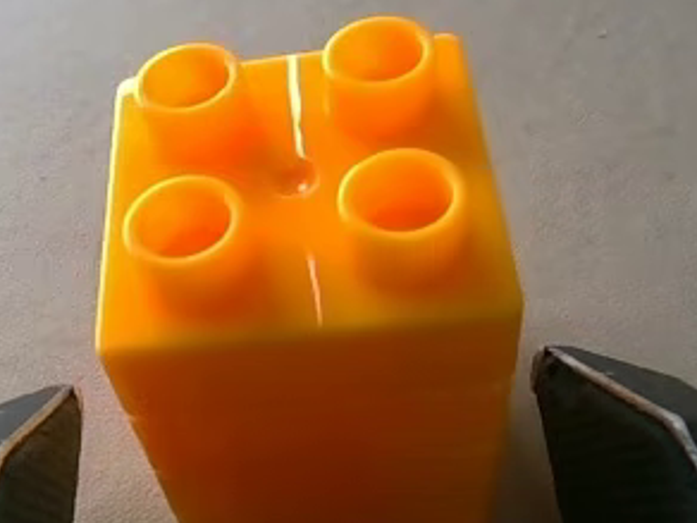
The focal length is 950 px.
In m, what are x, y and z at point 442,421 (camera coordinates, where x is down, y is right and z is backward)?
(0.014, 0.008, -0.085)

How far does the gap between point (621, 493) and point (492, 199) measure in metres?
0.03

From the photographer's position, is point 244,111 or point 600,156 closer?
point 244,111

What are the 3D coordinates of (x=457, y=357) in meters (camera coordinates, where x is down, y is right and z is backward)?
(0.008, 0.009, -0.078)

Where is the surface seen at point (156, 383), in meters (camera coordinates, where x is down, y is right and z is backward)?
(0.010, -0.016, -0.079)

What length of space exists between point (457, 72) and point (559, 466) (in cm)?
4.0

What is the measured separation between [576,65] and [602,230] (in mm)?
33

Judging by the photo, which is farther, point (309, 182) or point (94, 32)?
point (94, 32)

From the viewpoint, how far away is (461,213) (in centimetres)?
7.5

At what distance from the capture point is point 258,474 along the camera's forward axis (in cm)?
8.7

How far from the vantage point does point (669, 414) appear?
3.15 inches

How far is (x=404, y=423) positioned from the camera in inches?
3.36

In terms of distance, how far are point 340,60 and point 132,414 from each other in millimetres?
38

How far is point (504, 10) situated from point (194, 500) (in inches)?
4.03

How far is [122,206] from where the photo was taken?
0.288 feet

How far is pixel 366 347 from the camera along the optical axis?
0.253ft

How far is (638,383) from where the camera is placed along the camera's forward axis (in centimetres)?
8.8

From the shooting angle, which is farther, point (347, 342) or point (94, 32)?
point (94, 32)

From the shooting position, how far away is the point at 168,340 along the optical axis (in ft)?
0.25

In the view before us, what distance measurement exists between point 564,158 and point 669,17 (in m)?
0.03

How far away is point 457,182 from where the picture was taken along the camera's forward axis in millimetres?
76
